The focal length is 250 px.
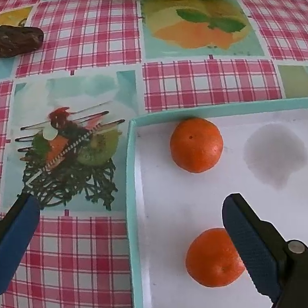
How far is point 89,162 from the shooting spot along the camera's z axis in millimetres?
183

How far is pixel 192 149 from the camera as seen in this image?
155mm

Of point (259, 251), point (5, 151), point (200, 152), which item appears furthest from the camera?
point (5, 151)

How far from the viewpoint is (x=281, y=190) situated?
17.3 centimetres

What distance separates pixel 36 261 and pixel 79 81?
0.153 metres

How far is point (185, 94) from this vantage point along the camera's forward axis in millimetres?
197

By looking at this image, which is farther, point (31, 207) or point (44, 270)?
point (44, 270)

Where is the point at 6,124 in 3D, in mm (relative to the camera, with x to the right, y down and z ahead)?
(-131, -24, 191)

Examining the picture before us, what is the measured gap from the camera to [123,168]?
7.14 inches

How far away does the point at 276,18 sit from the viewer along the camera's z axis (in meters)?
0.224

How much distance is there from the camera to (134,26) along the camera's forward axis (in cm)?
21.6

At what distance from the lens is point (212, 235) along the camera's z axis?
14.1cm

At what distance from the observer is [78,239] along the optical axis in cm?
16.6

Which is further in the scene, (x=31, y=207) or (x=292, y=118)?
(x=292, y=118)

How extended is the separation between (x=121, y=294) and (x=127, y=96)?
0.504 ft

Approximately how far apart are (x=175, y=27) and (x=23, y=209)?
0.206m

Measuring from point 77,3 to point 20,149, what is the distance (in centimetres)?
17.8

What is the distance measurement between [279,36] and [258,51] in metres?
0.041

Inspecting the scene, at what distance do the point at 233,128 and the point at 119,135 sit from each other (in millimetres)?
91

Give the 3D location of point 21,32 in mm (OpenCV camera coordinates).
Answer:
(-125, -113, 189)

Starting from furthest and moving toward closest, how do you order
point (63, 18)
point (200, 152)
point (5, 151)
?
point (63, 18) > point (5, 151) > point (200, 152)

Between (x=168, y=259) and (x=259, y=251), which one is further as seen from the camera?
(x=168, y=259)

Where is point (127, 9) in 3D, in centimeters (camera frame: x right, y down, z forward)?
(-2.5, -15.1, 22.7)
